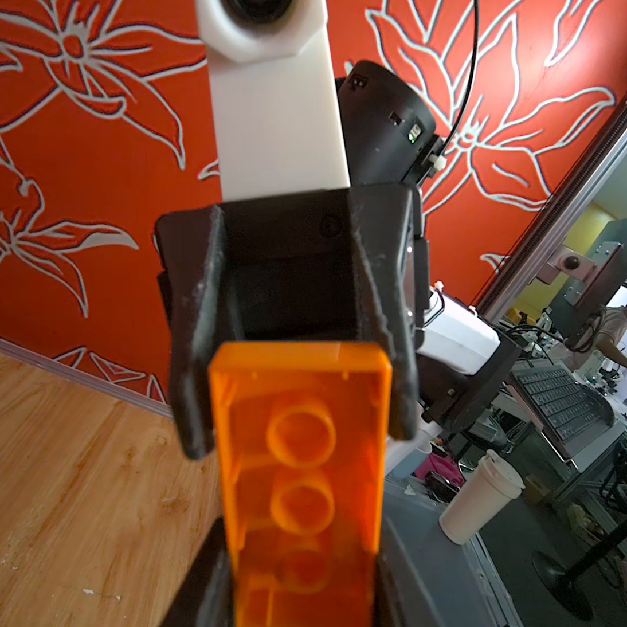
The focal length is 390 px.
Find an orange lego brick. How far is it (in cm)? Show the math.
Location: (301, 398)
Opposite edges: (223, 487), (383, 487)
Apparent span = 383 - 223 = 160 px
Actual span ≈ 3.3 cm
Depth = focal length × actual span / apparent span = 390 × 3.3 / 160 = 8.0 cm
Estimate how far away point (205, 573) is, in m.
0.075
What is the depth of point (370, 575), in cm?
8.3
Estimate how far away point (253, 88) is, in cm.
13.8
